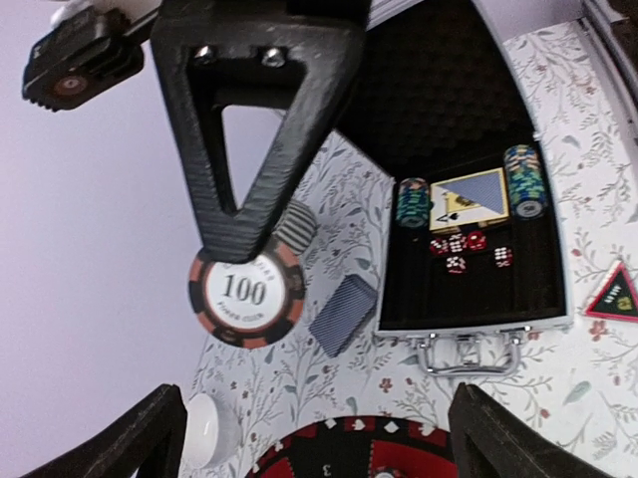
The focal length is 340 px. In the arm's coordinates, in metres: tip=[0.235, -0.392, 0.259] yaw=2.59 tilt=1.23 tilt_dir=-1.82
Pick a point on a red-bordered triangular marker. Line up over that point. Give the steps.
Red-bordered triangular marker: at (610, 296)
Spot straight below the gripper: (497, 426)
Gap right in the image ~ 0.133 m
Gap up in the image ~ 0.077 m
Image right, in the arm's axes = (cos(yaw), sin(yaw)) = (cos(2.59), sin(2.59)) = (-0.852, 0.524)
Image up, in the arm's axes = (-sin(yaw), cos(yaw)) = (-0.524, -0.852)
Move = gap right * image right + gap up * image up = 0.133 * (-0.852, 0.524) + 0.077 * (-0.524, -0.852) = (-0.154, 0.004) m
Goal = tip + move = (0.235, -0.392) + (-0.154, 0.004) = (0.081, -0.388) m
Length of the move = sqrt((-0.154)**2 + 0.004**2) = 0.154 m
Lined up before the move (within 0.02 m)? 0.154 >= 0.02, so no
